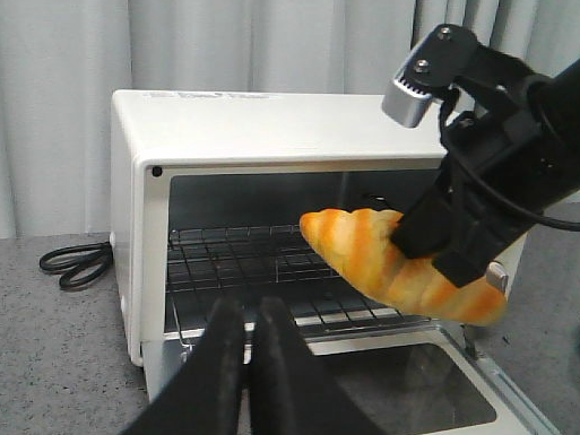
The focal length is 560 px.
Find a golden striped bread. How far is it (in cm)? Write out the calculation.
Position in the image: (353, 242)
Edges: (325, 210), (473, 324)
Size in pixels = √((473 - 325)² + (324 - 210)²) = 187 px
Real size ≈ 13.2 cm
Depth = focal length × real size / size in pixels = 560 × 13.2 / 187 = 39.5 cm
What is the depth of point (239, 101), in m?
0.55
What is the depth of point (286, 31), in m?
0.70
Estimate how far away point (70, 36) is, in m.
0.61
